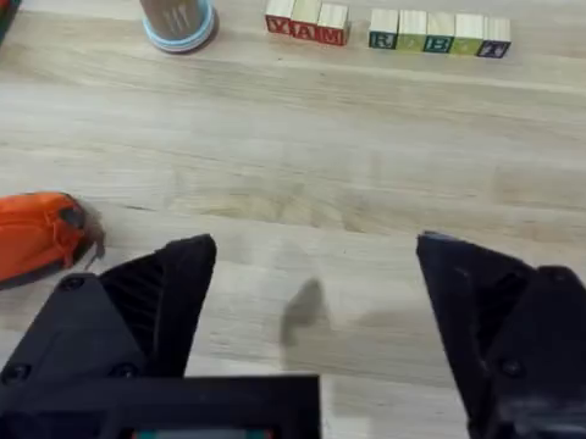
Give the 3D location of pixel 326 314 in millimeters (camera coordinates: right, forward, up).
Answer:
(32, 428, -91)

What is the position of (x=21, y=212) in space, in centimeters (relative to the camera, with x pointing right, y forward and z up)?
(-23.3, 39.4, 0.6)

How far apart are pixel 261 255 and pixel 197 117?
0.172 metres

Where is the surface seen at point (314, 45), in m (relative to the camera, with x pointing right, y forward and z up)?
(0.025, 0.508, 0.200)

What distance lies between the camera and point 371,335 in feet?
1.374

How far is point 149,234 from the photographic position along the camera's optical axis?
463 mm

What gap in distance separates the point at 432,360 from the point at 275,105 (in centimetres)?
30.7

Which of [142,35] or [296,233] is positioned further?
[142,35]

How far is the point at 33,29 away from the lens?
0.543 meters

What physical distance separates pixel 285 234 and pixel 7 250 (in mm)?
246

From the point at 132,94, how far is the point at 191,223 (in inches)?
6.71

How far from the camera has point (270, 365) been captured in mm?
420

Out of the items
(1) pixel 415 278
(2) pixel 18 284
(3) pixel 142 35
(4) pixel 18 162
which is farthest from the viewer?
(3) pixel 142 35

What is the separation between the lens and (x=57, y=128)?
0.504 m

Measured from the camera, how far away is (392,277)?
43.1cm

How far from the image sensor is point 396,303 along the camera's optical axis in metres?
0.425

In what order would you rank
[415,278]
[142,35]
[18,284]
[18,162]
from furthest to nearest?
[142,35] → [18,162] → [18,284] → [415,278]

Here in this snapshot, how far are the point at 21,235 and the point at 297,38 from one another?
0.347 metres

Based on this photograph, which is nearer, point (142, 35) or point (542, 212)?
point (542, 212)

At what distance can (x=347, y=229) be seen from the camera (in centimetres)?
44.7

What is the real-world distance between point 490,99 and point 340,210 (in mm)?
206

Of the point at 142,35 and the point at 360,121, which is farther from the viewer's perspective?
the point at 142,35

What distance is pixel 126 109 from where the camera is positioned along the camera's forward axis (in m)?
0.504
